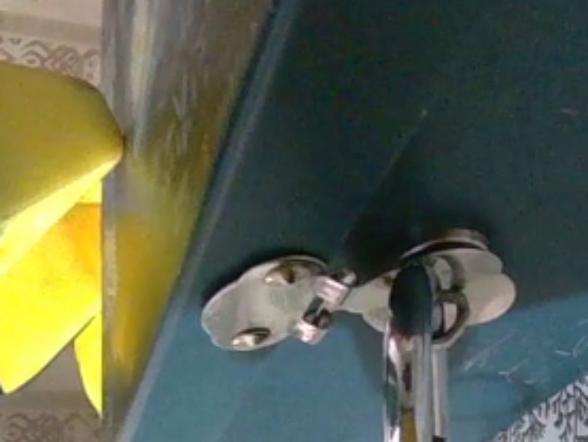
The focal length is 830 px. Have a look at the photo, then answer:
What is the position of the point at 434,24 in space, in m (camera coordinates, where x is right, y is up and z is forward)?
(0.011, 0.015, 0.064)

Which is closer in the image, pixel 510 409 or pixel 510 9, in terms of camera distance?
pixel 510 9

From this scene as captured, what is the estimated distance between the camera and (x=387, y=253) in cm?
9.2

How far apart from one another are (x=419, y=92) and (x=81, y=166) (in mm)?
91

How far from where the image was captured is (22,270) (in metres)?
0.251

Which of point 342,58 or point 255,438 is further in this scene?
point 255,438

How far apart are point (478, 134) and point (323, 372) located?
0.190 ft

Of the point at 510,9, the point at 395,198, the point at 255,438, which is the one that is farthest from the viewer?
the point at 255,438

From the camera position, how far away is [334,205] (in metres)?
0.083

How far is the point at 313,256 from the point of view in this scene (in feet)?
0.298

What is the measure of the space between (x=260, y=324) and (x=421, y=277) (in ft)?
0.065

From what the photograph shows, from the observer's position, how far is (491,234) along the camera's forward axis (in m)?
0.091

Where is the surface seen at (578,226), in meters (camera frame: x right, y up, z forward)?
(0.032, 0.000, 0.092)

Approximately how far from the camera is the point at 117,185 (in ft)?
0.533

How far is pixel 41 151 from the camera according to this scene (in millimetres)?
146

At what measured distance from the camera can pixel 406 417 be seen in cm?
8.8

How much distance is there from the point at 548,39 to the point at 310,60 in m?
0.019

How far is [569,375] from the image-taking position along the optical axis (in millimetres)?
137

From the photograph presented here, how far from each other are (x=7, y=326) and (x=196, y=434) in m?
0.134

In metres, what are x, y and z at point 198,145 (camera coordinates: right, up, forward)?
(-0.010, 0.008, 0.088)

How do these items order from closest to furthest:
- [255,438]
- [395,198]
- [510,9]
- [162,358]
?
[510,9], [395,198], [162,358], [255,438]

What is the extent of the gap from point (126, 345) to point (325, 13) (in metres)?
0.081

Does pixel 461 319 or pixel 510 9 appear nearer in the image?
pixel 510 9
